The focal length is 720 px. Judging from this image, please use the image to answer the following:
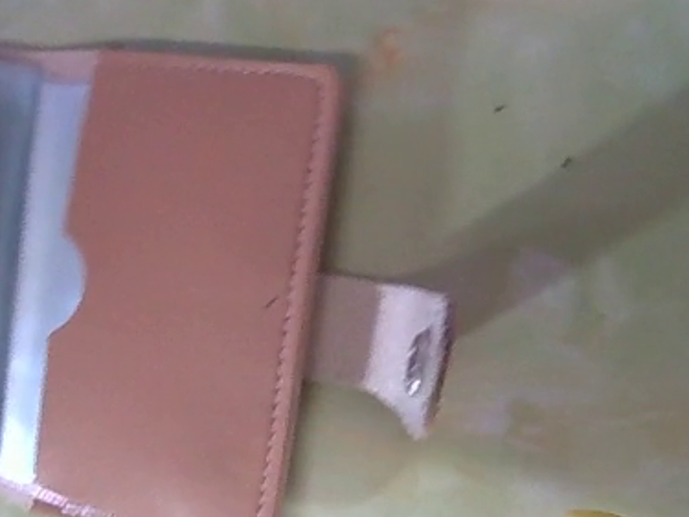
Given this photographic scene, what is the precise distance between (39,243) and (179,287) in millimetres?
36

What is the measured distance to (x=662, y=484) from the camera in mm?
126

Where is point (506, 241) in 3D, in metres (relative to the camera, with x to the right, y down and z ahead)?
(0.031, -0.003, 0.138)

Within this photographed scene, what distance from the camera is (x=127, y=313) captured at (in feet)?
0.524

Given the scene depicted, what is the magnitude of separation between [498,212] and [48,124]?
0.105m

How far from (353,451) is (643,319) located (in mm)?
63

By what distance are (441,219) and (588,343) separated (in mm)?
37

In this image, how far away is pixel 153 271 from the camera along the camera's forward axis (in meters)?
0.159

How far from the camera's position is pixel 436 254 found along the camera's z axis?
0.468 ft

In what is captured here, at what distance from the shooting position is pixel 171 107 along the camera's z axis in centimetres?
16.1

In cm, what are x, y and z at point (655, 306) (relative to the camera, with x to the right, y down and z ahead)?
(5.7, 0.9, 12.8)

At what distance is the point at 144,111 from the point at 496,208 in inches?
3.21

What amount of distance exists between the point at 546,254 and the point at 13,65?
0.439 feet

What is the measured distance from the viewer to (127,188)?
161 mm

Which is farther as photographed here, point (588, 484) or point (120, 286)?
point (120, 286)

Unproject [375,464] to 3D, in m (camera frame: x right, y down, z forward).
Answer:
(0.006, 0.042, 0.145)

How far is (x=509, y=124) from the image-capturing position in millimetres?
139

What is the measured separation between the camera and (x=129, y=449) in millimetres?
160

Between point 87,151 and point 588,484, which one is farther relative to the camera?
point 87,151

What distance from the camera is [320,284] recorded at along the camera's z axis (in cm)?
15.1
